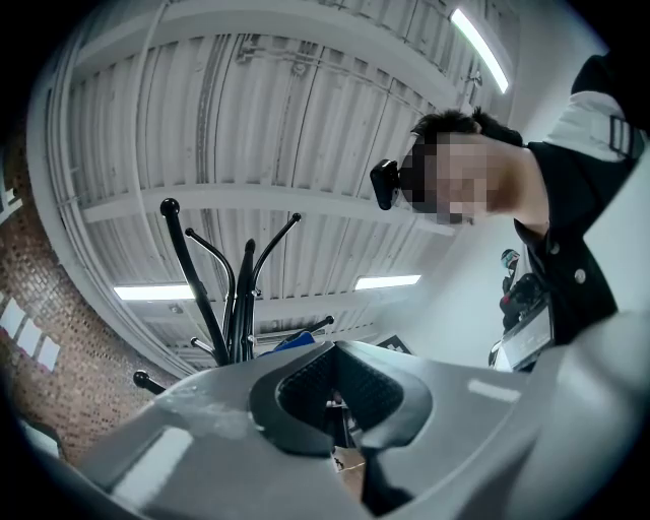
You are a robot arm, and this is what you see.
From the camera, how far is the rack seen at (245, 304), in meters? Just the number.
0.246
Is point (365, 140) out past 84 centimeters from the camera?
Yep
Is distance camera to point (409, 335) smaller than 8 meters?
Yep
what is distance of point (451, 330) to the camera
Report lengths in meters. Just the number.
2.411
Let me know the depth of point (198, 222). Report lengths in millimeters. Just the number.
1296
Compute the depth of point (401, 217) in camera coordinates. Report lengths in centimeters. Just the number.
179.9
